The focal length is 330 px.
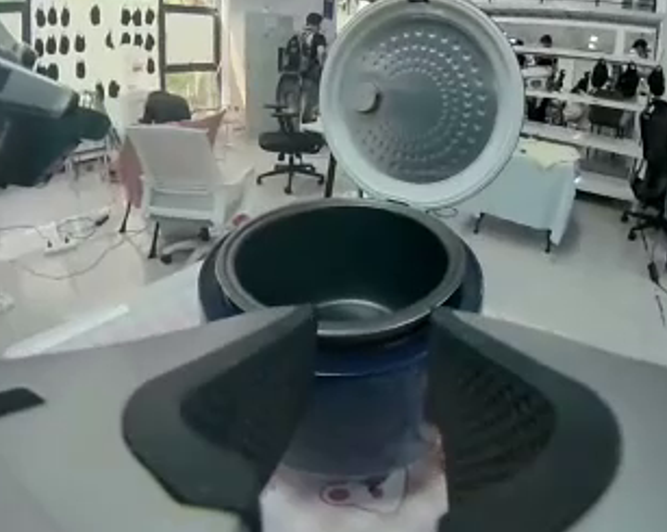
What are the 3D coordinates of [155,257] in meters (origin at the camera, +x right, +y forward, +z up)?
(-1.110, 2.014, 0.004)

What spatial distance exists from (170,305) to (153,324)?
42mm

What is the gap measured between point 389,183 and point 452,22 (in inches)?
7.73

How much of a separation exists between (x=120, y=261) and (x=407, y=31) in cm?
223.3

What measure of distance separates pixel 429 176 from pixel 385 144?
65 mm

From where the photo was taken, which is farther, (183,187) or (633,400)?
(183,187)

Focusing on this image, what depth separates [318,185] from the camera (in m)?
2.858

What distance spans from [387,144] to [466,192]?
0.109 m

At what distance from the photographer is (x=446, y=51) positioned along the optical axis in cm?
27.4

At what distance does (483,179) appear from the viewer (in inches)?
11.88

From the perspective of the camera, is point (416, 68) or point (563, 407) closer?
point (563, 407)

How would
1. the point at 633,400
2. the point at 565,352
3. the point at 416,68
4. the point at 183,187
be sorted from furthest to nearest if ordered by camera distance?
the point at 183,187 > the point at 416,68 > the point at 565,352 > the point at 633,400

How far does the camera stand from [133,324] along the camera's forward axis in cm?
44.3

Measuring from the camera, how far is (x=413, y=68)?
30.2 cm

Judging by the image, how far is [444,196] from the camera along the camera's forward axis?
0.332 metres

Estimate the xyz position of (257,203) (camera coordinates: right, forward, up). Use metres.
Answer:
(-0.629, 2.661, 0.492)

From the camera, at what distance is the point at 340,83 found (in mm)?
358

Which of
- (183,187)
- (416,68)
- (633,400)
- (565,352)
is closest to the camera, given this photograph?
(633,400)

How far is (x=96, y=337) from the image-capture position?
16.49 inches

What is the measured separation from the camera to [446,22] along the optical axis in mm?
258

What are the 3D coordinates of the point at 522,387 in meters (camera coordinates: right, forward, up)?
(0.041, 0.070, -0.030)

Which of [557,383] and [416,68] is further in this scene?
[416,68]

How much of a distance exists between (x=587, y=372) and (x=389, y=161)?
0.336 metres
